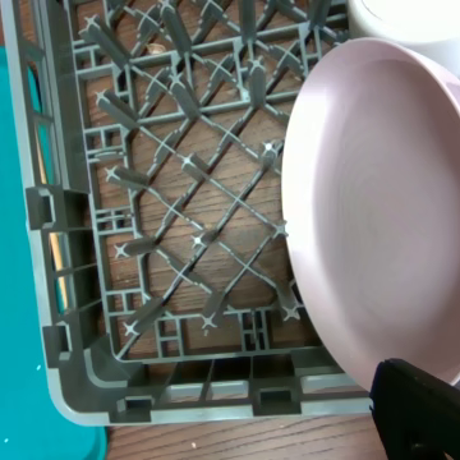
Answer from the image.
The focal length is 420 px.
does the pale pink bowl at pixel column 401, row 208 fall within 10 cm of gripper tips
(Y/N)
N
